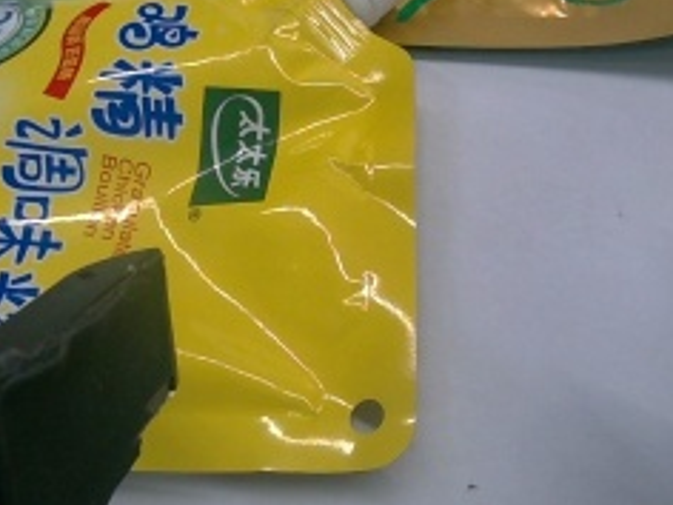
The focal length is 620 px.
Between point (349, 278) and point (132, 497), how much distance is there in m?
0.064

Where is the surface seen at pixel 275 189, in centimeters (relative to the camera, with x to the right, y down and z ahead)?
(-1.4, -1.5, 15.1)

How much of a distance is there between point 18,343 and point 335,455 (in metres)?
0.074

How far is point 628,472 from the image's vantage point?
0.118m

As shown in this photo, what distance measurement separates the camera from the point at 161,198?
0.506 feet

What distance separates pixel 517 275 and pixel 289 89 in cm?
7.4

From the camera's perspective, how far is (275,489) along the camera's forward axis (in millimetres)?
132

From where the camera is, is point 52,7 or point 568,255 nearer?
point 568,255

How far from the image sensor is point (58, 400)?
6.8 centimetres

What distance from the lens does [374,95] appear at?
0.160 m

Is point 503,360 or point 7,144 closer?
point 503,360

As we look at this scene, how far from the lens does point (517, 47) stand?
171 millimetres

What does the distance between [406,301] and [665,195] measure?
0.234ft

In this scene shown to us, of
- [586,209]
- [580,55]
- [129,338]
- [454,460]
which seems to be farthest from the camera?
[580,55]

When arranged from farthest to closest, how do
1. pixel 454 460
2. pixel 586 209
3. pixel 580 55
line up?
1. pixel 580 55
2. pixel 586 209
3. pixel 454 460

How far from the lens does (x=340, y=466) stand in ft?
0.414

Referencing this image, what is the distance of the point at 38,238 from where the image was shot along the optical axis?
15.1 cm

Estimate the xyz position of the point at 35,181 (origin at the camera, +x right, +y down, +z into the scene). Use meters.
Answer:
(-0.071, -0.017, 0.157)

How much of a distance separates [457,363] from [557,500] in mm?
34

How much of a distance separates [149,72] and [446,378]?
0.106 m

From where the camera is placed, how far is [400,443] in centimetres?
12.6

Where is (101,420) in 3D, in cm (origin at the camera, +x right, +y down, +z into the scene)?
(-2.6, 1.9, 7.5)

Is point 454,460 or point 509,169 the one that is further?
point 509,169
